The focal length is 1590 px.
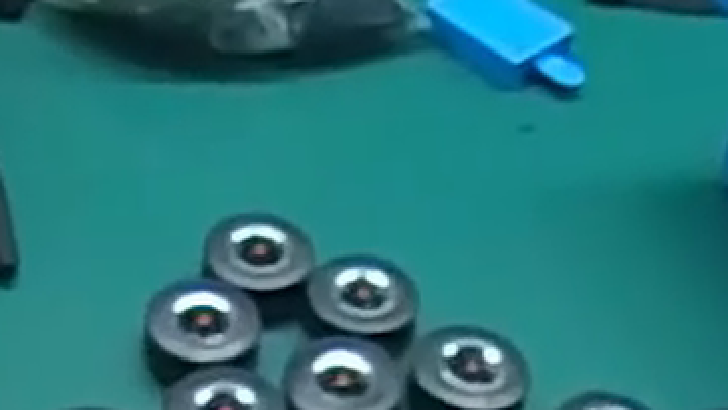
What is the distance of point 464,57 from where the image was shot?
65.3cm

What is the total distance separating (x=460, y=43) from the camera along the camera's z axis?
65.2 centimetres

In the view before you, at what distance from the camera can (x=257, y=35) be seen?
62.2cm

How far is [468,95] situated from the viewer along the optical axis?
0.651 meters

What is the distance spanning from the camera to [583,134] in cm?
63.9

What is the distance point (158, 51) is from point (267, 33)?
0.177 ft

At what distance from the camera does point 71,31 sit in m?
0.646

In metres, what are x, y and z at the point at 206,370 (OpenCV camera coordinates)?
(-0.049, 0.052, 0.500)

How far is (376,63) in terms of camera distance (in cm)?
65.4

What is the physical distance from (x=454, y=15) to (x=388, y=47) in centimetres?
3.1

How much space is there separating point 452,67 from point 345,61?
44 mm

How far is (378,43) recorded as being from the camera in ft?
2.131

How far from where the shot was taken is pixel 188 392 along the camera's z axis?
0.492 metres

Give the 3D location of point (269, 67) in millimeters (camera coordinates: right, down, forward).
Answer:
(-39, -56, 651)

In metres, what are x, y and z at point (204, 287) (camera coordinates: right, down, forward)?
(-0.052, 0.027, 0.522)
